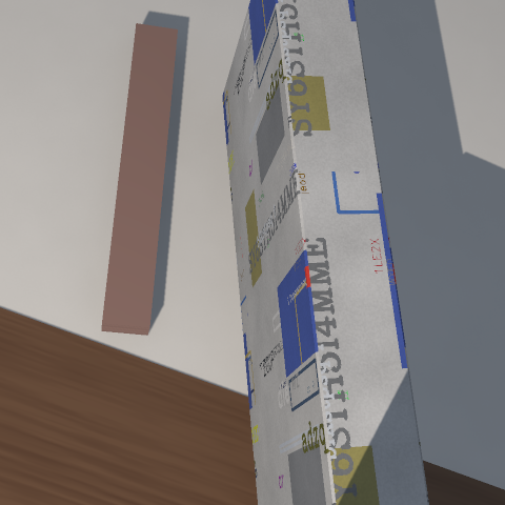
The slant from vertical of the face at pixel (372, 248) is 90 degrees.
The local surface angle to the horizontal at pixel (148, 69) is 0 degrees.
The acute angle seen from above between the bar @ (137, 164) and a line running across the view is 87 degrees.
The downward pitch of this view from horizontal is 68 degrees.
